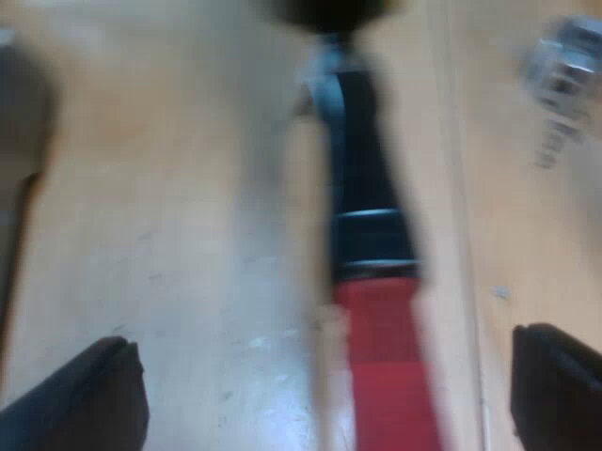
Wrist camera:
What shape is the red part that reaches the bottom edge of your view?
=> A long, straight strip
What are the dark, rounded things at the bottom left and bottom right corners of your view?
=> Probably my gripper's fingers
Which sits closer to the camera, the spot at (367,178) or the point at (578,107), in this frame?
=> the spot at (367,178)
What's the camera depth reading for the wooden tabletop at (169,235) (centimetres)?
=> 31.8 centimeters
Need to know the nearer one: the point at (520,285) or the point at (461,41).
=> the point at (520,285)
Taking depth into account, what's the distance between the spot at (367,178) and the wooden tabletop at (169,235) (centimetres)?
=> 18.8 centimeters
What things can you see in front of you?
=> A blurry tool-like object, a wooden-looking surface, a small metallic item, a dark object at the left edge, and two dark gripper fingertips
